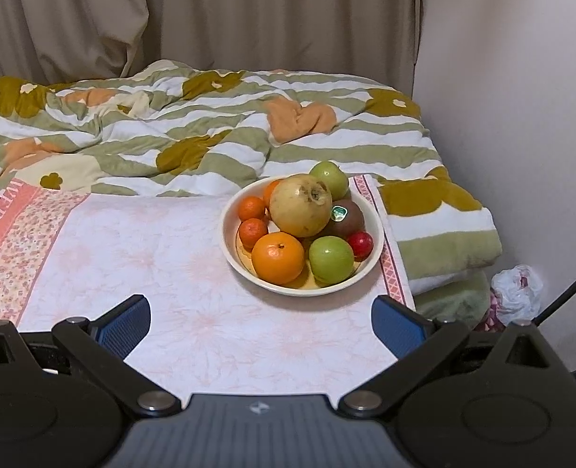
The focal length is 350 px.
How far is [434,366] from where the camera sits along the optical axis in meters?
0.07

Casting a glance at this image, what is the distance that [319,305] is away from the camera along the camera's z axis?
1.272ft

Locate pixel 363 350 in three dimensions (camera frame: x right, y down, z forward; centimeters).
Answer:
(8.0, 12.2, 35.0)

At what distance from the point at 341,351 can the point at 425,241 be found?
0.34m

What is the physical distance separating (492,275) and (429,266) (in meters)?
0.43

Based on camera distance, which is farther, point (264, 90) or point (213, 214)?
point (264, 90)

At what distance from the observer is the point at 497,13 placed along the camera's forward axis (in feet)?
2.26

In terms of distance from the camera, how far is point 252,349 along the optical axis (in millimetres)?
348

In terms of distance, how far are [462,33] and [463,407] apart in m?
1.20

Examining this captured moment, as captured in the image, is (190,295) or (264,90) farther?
(264,90)

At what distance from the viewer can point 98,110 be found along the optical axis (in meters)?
0.97

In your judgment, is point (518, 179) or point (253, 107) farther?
point (253, 107)

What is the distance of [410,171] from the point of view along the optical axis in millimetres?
854

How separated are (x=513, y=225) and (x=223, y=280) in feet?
2.57

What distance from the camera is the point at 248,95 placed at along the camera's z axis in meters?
1.13

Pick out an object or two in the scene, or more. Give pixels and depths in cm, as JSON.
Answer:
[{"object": "floral cloth", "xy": [169, 265], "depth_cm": 41.7}]

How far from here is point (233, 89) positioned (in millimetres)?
1152

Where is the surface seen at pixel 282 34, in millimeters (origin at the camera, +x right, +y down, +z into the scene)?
(-8, -830, 1302)
